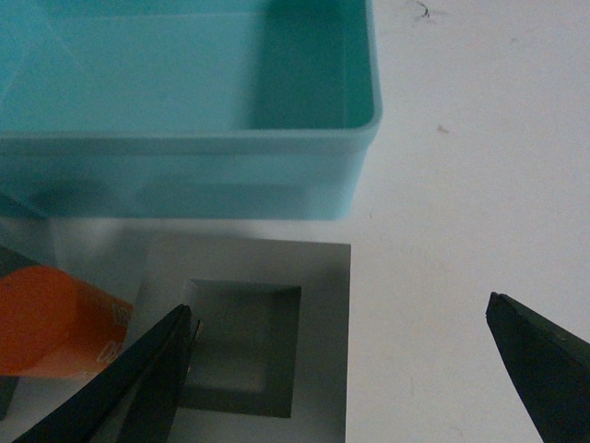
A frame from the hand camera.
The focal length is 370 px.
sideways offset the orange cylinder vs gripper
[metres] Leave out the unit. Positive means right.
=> -0.107
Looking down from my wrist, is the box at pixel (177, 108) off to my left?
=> Yes
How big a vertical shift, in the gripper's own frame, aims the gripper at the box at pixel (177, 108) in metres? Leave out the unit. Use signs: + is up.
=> +0.002
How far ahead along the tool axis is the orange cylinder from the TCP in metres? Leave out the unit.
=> 0.036
